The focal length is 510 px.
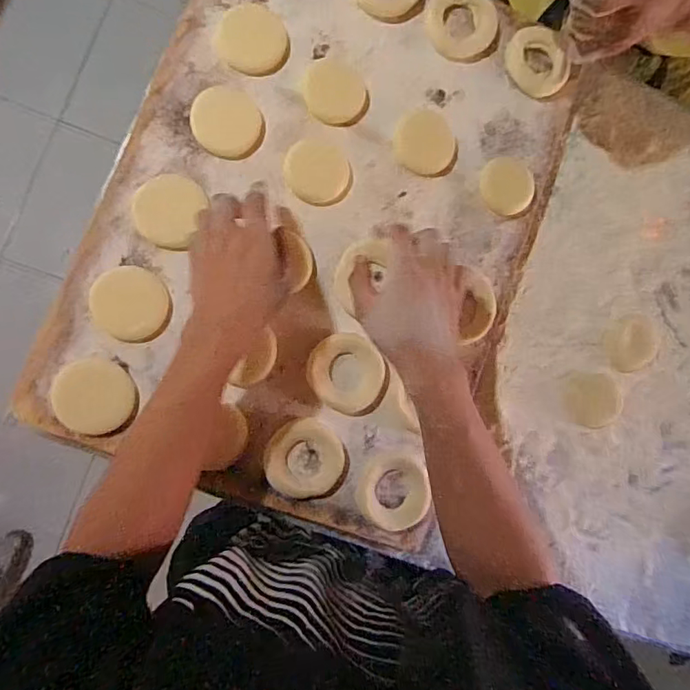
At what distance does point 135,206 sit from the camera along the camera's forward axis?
1.652ft

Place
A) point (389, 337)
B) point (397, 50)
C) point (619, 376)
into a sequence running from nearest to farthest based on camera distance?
point (389, 337) → point (397, 50) → point (619, 376)

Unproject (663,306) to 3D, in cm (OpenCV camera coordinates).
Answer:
(39.3, -4.8, 63.3)

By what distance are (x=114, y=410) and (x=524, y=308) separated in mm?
456

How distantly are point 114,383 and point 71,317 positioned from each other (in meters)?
0.08

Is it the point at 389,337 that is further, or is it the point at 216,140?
the point at 216,140

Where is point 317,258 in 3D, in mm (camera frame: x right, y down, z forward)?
(-28, -90, 536)

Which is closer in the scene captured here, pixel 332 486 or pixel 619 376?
pixel 332 486

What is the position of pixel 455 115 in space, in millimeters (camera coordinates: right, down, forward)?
(122, -254, 566)

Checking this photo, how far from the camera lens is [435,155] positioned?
1.841 feet

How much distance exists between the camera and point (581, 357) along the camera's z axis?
60.8 centimetres

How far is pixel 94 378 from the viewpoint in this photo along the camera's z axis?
489 mm

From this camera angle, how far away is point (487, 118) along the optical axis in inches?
22.59

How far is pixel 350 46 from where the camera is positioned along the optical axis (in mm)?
548

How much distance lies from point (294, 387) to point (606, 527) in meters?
0.41

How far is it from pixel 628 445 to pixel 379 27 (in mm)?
563

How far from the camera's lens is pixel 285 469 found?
515mm

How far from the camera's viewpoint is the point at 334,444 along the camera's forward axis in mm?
528

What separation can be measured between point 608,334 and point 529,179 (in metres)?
0.20

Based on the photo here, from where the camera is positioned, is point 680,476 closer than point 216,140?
No

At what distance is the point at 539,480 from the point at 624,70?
1.840 ft

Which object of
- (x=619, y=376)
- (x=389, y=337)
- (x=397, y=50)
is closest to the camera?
(x=389, y=337)

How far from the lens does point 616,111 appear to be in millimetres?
620
